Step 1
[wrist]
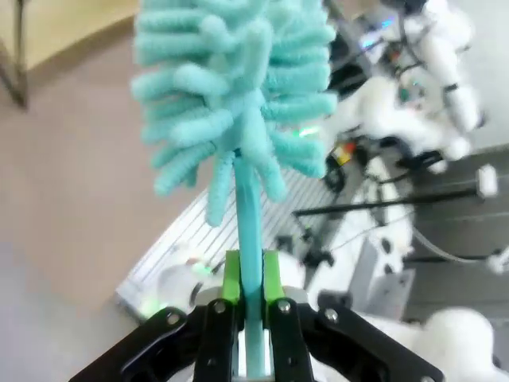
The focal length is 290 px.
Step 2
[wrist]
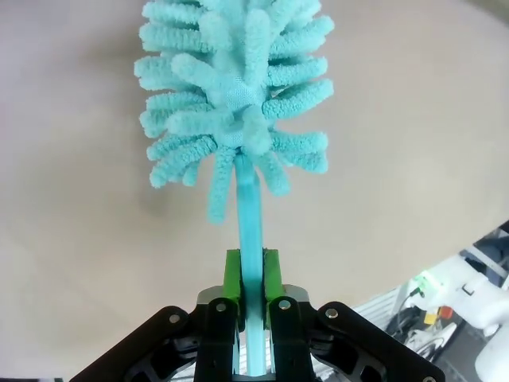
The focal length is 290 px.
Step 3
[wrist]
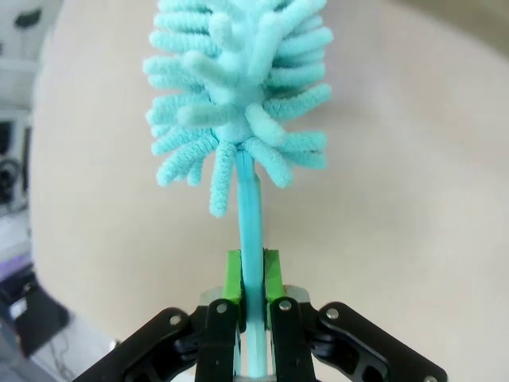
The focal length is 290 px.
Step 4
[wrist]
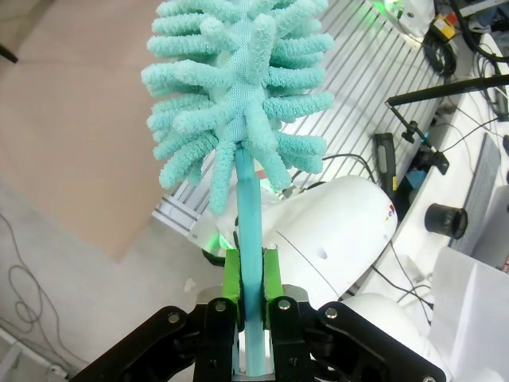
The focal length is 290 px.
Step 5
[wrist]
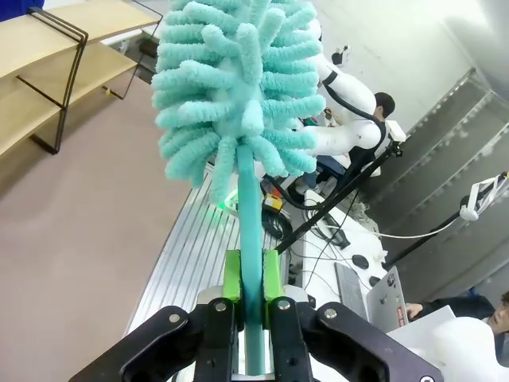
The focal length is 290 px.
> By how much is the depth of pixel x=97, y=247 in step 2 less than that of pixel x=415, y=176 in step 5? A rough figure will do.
300 centimetres
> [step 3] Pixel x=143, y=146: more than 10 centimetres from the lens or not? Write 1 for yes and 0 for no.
1
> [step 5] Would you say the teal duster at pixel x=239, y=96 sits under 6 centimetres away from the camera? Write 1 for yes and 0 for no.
0
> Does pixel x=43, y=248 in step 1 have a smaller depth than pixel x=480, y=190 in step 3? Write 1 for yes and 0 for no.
0
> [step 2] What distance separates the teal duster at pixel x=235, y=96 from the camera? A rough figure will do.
9 centimetres
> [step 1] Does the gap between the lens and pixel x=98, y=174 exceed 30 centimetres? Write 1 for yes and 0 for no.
1
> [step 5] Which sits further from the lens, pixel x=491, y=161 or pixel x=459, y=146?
pixel x=459, y=146
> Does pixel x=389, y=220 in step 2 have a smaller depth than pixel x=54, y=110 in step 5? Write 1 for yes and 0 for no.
1
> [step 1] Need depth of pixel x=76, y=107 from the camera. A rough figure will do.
50 centimetres
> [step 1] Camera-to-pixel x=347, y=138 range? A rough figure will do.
123 centimetres
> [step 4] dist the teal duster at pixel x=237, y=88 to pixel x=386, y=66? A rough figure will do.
80 centimetres
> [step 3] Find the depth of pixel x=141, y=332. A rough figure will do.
8 centimetres
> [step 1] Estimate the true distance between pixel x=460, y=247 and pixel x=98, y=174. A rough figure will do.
317 centimetres
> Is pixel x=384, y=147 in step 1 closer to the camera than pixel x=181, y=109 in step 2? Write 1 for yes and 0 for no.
0
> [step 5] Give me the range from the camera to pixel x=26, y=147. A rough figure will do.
60 centimetres
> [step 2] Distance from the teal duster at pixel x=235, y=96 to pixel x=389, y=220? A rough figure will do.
29 centimetres
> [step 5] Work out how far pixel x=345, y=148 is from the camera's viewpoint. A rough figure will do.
105 centimetres
